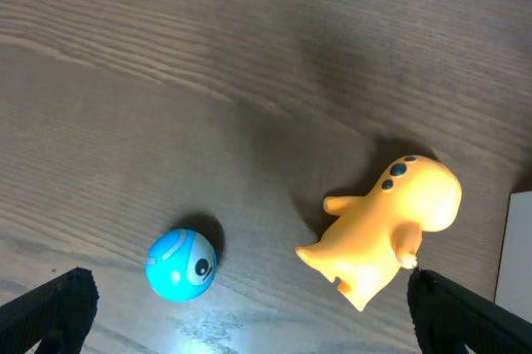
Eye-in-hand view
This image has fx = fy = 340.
Operator: What depth would a depth sensor at the camera report for the yellow dinosaur toy at pixel (367, 245)?
Robot: 10.1 inches
Operator: Which way, and how far, should the hand shift sideways to be centered on the blue ball at pixel (180, 264)?
Robot: 2.1 inches to the left
Operator: Is the gripper to the left of the yellow dinosaur toy at pixel (367, 245) in the image?
Robot: Yes
